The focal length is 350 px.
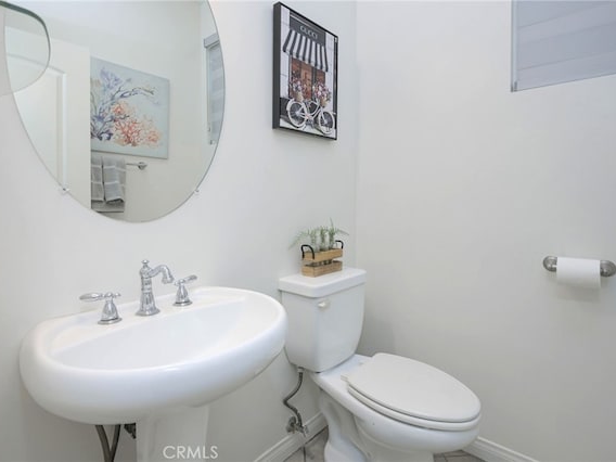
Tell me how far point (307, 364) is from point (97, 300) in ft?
2.61

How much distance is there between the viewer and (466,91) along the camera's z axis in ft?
4.82

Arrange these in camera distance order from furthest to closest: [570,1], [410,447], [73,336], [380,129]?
1. [380,129]
2. [570,1]
3. [410,447]
4. [73,336]

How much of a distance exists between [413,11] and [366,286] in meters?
1.34

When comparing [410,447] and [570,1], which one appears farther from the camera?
[570,1]

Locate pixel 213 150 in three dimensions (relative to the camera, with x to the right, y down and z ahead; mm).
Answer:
(-319, -272, 1164)

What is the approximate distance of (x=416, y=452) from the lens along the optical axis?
1.13m

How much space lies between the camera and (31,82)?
2.65 ft

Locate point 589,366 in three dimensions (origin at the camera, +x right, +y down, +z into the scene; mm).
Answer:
(1016, 488, 1260)

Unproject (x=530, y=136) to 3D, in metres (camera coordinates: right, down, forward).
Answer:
(0.85, -0.36, 1.33)

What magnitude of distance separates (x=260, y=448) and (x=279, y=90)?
1396mm

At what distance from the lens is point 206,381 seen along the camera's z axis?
25.1 inches

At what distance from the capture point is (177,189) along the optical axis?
3.53 feet

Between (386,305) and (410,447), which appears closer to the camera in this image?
(410,447)

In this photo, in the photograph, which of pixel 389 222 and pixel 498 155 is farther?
pixel 389 222

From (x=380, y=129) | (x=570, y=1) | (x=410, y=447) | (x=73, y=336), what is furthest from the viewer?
(x=380, y=129)

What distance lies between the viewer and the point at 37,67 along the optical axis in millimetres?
816

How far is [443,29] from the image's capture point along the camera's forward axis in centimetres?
152

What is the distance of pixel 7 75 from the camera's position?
2.53 feet

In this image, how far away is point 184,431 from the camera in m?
0.84

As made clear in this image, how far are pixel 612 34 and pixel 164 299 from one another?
5.65ft

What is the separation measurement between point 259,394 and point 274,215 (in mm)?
701

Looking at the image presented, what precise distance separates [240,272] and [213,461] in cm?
66
